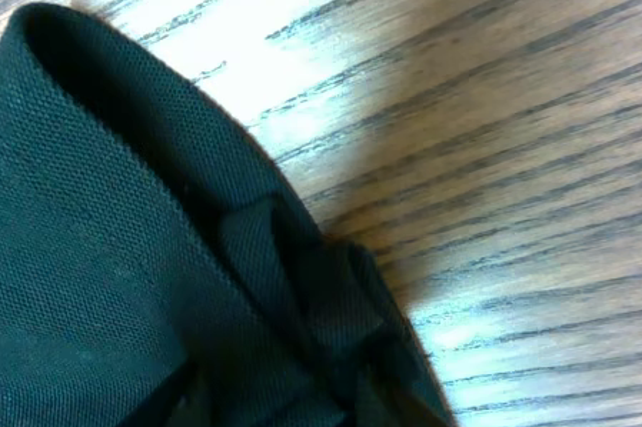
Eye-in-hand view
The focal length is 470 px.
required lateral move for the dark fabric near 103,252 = left
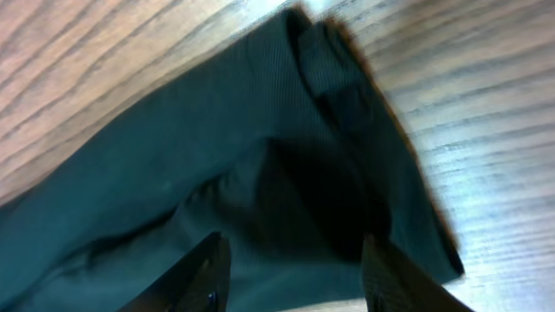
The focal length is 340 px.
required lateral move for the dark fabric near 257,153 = left
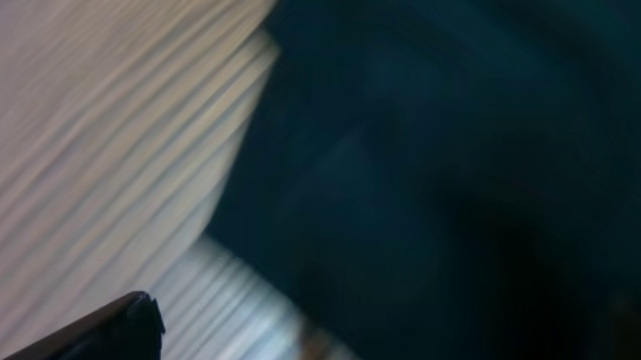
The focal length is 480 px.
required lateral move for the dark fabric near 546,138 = right
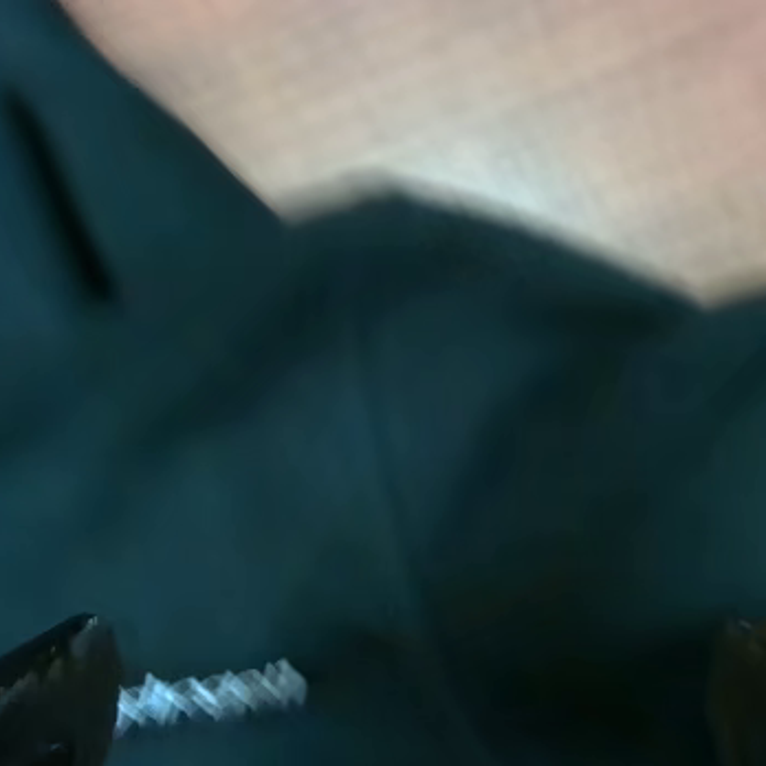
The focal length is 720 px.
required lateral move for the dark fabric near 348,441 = left
